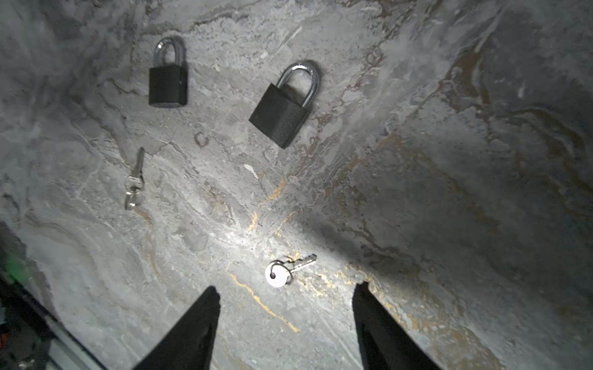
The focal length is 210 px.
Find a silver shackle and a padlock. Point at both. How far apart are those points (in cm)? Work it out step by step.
Silver shackle: pixel (305, 66), depth ≈ 13.3 cm
Padlock: pixel (279, 116), depth ≈ 13.5 cm
Difference across the image ≈ 3.4 cm
Depth difference = 13.5 − 13.3 = 0.2 cm
Distance = √(difference across the image² + depth difference²) = √(3.4² + 0.2²) = 3.4 cm
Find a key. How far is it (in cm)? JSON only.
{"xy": [279, 273], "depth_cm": 15.2}
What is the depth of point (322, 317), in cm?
14.3
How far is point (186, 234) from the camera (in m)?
0.177
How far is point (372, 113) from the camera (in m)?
0.129
